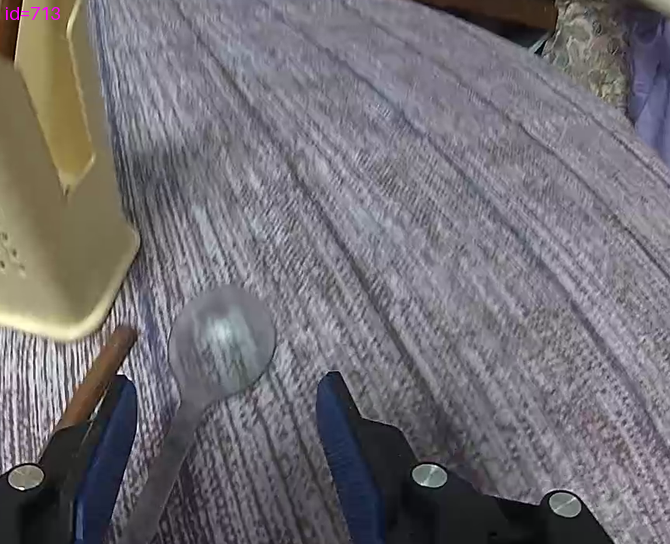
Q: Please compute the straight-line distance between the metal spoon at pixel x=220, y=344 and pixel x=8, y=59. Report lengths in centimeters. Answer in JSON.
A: {"answer_cm": 11.4}
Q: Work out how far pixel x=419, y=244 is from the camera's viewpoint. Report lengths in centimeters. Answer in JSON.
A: {"answer_cm": 20.4}
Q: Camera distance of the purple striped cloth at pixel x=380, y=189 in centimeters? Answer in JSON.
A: {"answer_cm": 22.7}
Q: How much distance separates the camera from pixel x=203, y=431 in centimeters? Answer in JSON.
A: {"answer_cm": 14.0}
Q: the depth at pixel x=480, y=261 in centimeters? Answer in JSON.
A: {"answer_cm": 20.1}
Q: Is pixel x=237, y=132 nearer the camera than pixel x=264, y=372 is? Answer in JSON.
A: {"answer": false}
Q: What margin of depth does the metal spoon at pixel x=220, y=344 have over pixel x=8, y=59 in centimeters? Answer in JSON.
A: {"answer_cm": 7.4}
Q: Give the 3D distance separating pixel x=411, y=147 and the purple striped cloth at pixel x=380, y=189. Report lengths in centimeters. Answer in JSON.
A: {"answer_cm": 4.5}
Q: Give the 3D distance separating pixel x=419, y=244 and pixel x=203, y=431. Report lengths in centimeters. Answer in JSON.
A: {"answer_cm": 11.8}
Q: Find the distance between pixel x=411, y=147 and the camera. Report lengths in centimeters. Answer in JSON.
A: {"answer_cm": 25.5}
